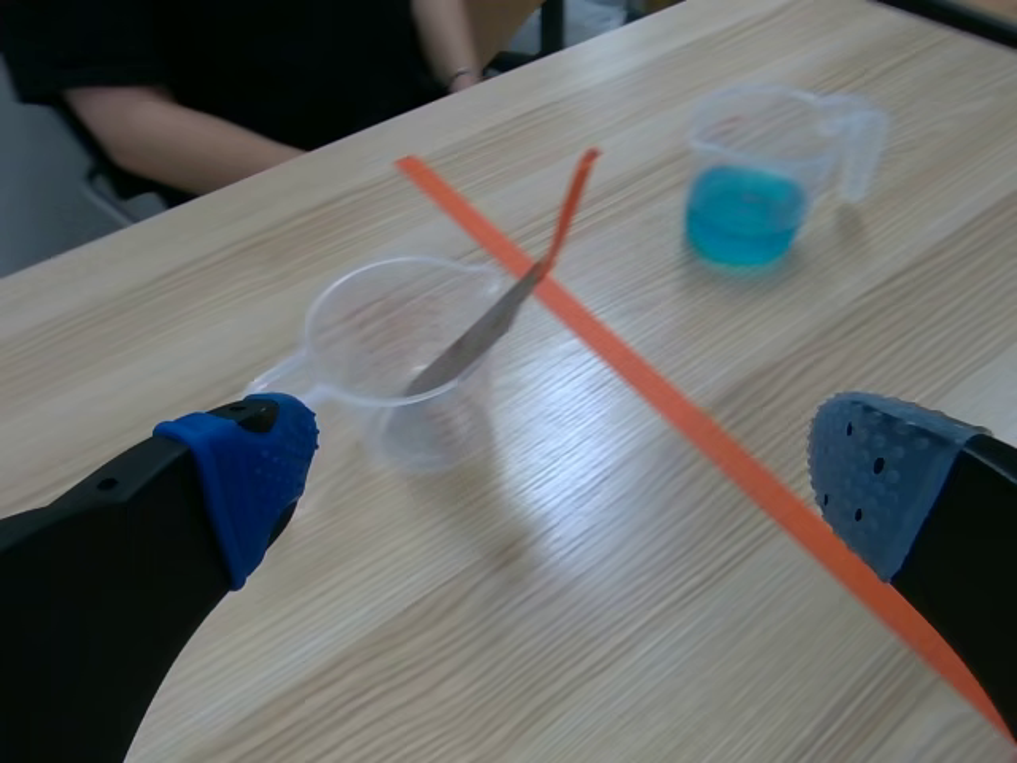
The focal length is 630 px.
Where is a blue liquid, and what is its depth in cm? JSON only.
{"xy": [747, 213], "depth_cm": 39.2}
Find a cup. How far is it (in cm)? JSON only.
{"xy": [390, 317], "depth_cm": 34.0}
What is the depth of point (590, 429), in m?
0.355
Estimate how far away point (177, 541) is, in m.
0.080
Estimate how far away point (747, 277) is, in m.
0.422
